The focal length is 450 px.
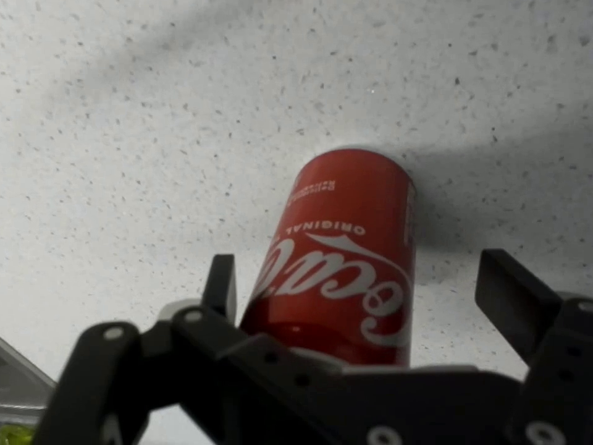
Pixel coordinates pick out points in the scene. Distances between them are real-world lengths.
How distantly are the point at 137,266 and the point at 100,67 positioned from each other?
14.1 cm

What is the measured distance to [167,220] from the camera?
258 mm

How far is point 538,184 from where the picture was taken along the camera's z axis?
18.9 centimetres

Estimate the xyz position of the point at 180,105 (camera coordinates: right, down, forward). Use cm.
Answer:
(-5.3, -5.3, 20.2)

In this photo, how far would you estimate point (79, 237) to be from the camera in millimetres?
290

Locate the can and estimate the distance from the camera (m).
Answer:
[341, 259], 0.146 m

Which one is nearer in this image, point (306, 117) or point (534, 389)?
point (534, 389)

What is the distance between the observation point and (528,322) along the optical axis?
13.3cm

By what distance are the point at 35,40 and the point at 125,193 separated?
88 mm

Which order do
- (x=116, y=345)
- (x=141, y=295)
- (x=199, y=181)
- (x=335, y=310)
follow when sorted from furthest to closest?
(x=141, y=295), (x=199, y=181), (x=335, y=310), (x=116, y=345)

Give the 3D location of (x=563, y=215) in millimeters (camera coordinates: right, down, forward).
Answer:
(112, -3, 196)

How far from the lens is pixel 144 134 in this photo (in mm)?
218

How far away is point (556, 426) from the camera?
0.073 m

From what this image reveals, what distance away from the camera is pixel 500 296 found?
0.150 meters

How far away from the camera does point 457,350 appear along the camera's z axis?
27.5cm

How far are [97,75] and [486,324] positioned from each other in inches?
9.30

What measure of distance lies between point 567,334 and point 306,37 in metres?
0.128

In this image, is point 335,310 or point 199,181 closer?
point 335,310
